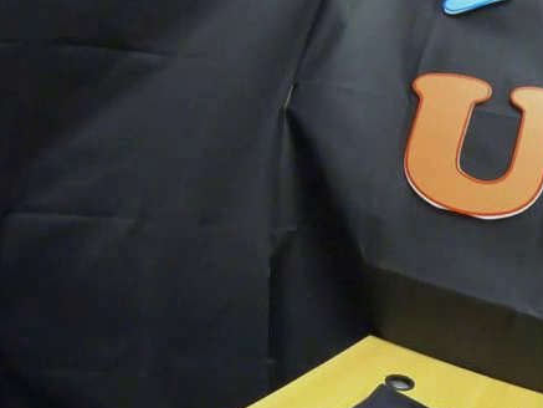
Checking the spot at pixel (430, 294) against the spot at pixel (314, 0), the one with less depth is the spot at pixel (430, 294).
Of the spot at pixel (538, 134) and the spot at pixel (355, 198), the more distant from the viewpoint is the spot at pixel (355, 198).
Measured from the camera, the spot at pixel (370, 67) is 32.1 inches away.
Looking through the camera, the spot at pixel (355, 134) is about 31.8 inches away.
Seen from the camera, the spot at pixel (414, 167) lies at a depth of 29.0 inches.
The distance of the spot at pixel (414, 167) from the spot at pixel (370, 67) is about 11.0 inches.
The straight-line distance between the spot at pixel (314, 0) and the spot at pixel (538, 134) is 25.6 inches.
